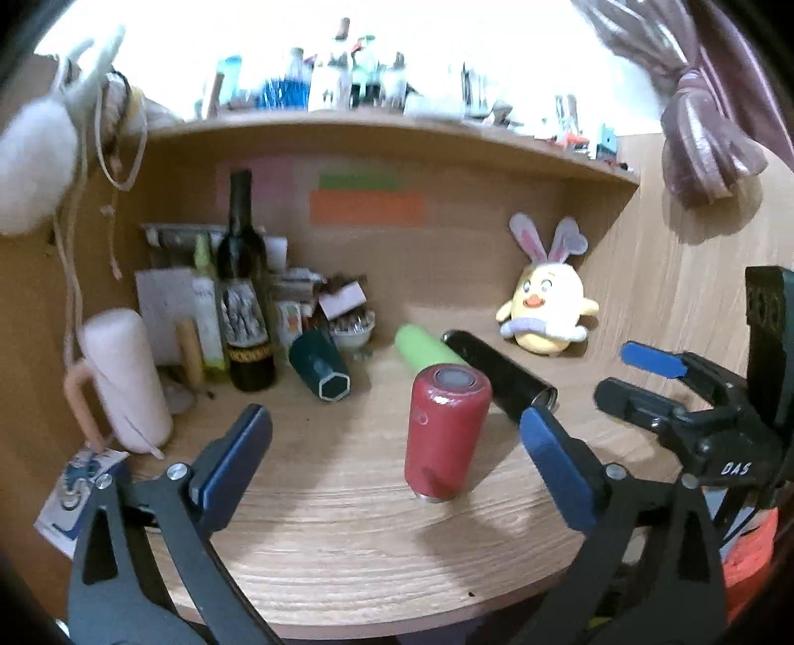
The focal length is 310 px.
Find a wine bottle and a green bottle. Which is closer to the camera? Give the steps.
Wine bottle: at (246, 308), depth ≈ 34.2 cm
Green bottle: at (427, 348), depth ≈ 42.9 cm
Compare the depths: 34.2 < 42.9
Answer: wine bottle
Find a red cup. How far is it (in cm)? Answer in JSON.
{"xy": [444, 432], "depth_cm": 20.5}
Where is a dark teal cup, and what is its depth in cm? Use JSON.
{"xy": [320, 370], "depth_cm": 37.3}
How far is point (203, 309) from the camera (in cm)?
35.6
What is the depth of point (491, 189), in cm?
54.0
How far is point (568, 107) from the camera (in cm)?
42.5
